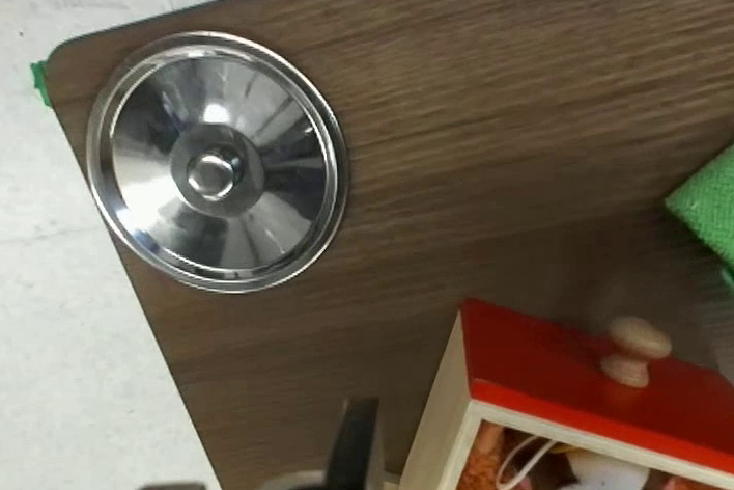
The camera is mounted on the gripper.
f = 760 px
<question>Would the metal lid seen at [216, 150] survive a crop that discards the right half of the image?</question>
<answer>Yes</answer>
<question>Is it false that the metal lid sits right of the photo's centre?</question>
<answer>Yes</answer>
